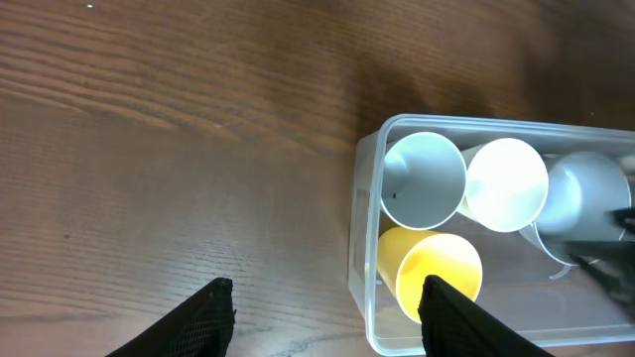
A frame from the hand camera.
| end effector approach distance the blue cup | 20.8 cm |
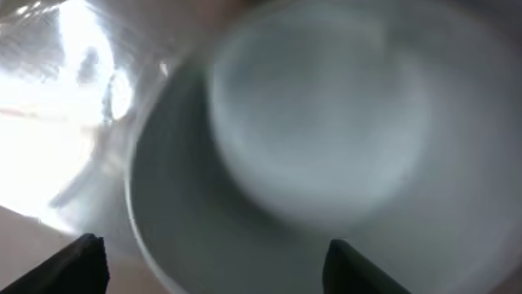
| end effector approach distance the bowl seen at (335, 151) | 8.1 cm |
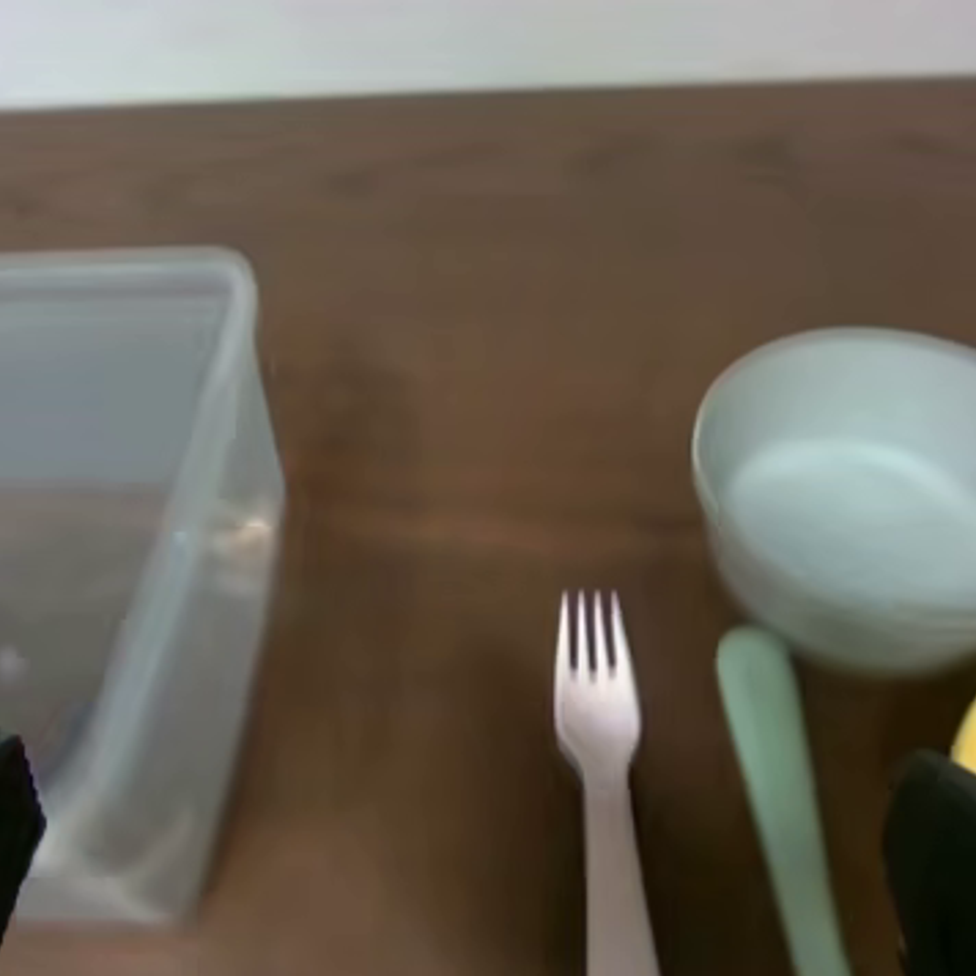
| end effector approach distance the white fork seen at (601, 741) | 13.9 cm |
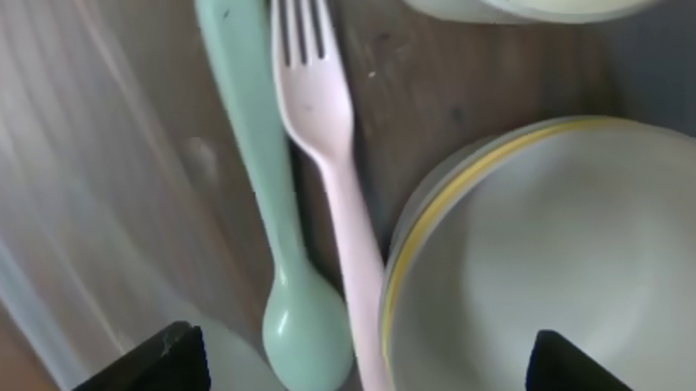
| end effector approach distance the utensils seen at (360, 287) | 9.2 cm |
